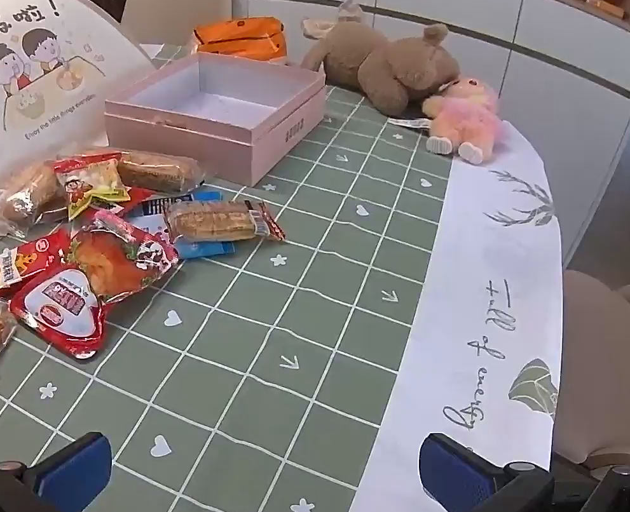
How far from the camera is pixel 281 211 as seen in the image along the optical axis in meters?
0.464

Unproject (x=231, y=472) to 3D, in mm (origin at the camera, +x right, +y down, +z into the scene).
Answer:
(-50, 132, 265)

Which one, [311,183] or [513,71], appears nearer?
[311,183]

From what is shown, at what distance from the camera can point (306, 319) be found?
36.6 cm

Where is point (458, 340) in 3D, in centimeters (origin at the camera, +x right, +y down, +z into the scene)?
(11.7, 6.5, 36.5)

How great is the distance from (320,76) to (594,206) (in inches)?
48.83

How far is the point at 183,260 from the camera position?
0.404m

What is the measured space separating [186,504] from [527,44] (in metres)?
1.419

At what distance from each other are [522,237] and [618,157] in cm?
113.0

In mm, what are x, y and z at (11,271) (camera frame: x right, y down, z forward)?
(-267, 6, 359)

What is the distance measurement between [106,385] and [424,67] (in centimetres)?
55.7

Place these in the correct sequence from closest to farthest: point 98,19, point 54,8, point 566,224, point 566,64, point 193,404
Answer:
1. point 193,404
2. point 54,8
3. point 98,19
4. point 566,64
5. point 566,224

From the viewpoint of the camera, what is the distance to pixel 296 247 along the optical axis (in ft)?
1.403

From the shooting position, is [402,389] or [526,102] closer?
[402,389]

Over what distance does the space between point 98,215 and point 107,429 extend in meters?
0.203

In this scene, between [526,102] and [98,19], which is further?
[526,102]

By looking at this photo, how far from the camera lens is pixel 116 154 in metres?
0.459

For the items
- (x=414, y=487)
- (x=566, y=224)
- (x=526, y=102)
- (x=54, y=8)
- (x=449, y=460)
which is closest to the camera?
(x=449, y=460)

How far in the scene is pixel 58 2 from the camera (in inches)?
20.25

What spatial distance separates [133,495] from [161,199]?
0.899ft

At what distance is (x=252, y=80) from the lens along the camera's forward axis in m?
0.628

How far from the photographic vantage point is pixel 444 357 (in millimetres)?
351

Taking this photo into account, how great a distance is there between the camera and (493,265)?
0.440m
